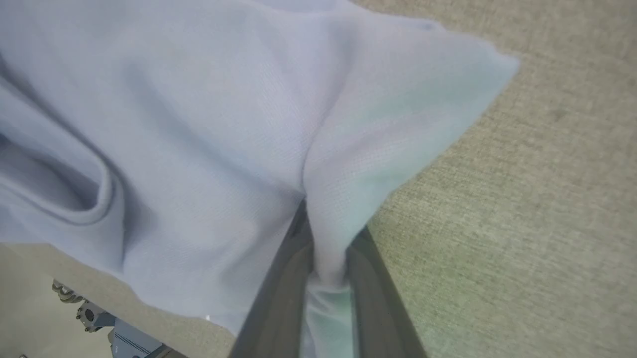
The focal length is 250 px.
### What's the camera depth reading for the spot at column 591, row 132 (centimetres)? No need to be exact.
8

